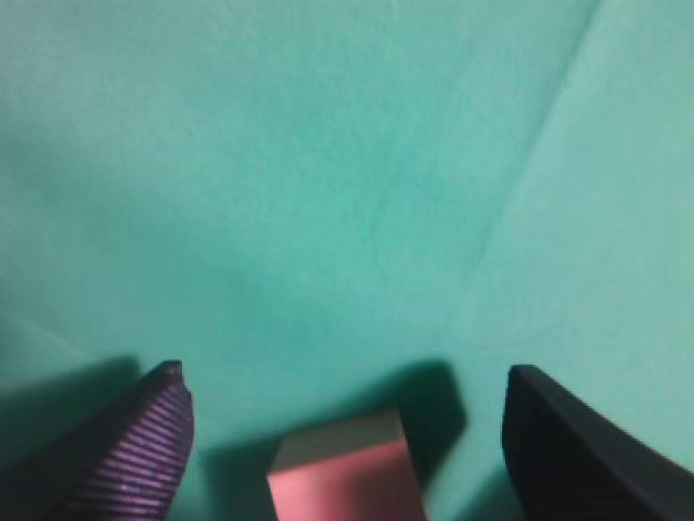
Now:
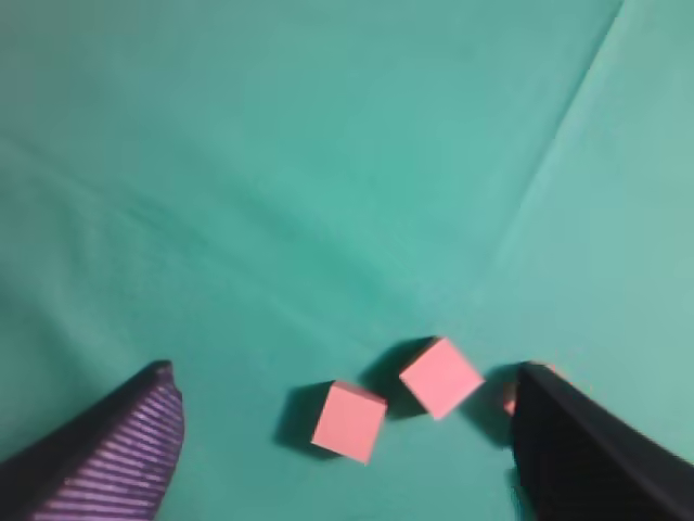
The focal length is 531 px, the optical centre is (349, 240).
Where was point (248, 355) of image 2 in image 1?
out of view
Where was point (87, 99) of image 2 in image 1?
out of view
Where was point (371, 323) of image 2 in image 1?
[259, 368]
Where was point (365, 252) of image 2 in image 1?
[245, 208]
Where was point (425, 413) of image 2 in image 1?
out of view
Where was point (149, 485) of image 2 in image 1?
on the gripper
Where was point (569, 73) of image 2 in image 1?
out of view
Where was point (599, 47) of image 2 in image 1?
out of view
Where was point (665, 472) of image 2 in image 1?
on the gripper
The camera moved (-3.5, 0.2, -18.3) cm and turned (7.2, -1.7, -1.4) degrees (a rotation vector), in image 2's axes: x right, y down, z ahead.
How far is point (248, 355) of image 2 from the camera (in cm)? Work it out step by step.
In image 1: out of view, so can't triangulate
Depth ≈ 32.4 cm
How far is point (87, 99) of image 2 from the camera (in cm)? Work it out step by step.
In image 1: out of view, so can't triangulate
Depth ≈ 37.9 cm
